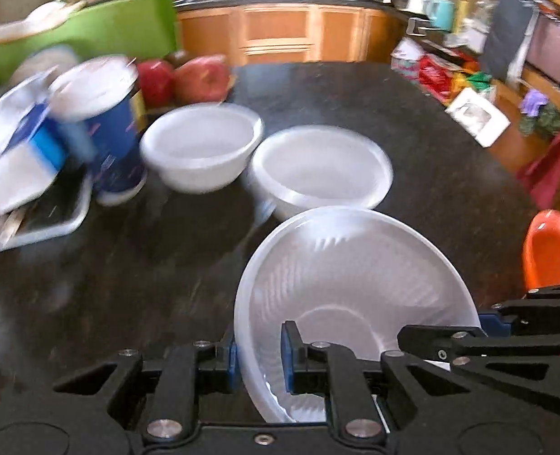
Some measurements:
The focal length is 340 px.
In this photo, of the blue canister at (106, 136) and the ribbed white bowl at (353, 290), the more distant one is the blue canister.
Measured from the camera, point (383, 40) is 245 centimetres away.
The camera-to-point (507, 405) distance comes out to 6 centimetres.
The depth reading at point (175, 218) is 34 centimetres.
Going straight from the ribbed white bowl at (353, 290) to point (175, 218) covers 21 centimetres.
